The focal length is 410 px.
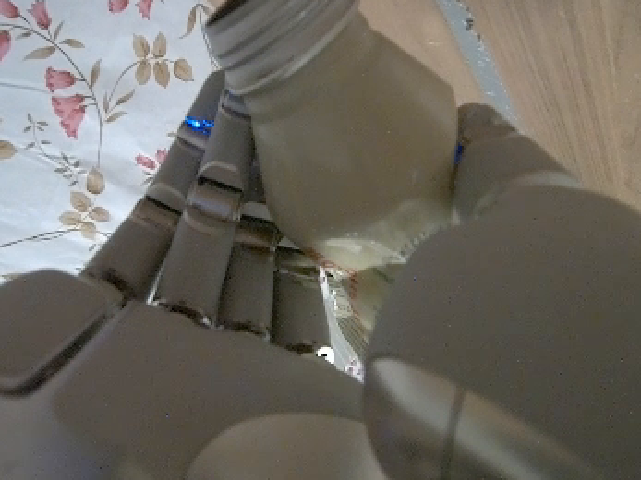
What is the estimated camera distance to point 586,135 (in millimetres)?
334

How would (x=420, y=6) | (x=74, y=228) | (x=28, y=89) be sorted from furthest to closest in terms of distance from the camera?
1. (x=74, y=228)
2. (x=28, y=89)
3. (x=420, y=6)

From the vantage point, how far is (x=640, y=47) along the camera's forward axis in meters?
0.232

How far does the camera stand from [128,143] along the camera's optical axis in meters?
0.407

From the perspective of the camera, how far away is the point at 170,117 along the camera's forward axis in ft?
1.410

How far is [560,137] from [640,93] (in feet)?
0.285

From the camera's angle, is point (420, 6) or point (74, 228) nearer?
point (420, 6)

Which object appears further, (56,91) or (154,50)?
(154,50)

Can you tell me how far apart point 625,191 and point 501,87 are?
0.504 feet

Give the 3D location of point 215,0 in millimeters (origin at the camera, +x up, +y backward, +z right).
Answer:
(223, -403, -108)

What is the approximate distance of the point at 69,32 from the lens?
34.1cm

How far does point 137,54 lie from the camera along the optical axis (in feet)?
1.268

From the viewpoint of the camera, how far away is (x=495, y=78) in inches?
12.38

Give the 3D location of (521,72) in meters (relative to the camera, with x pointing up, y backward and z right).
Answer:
(0.103, -0.295, 0.131)

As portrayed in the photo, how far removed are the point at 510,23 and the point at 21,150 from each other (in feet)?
1.295

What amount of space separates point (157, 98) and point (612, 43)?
14.61 inches

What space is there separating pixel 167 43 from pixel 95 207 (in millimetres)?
175

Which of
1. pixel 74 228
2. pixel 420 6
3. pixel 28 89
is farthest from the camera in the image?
pixel 74 228

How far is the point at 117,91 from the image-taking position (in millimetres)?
384

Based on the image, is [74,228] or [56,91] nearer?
[56,91]

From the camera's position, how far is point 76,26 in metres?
0.343

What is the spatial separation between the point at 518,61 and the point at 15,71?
1.284 ft

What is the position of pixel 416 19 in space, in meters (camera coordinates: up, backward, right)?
(0.139, -0.290, 0.063)
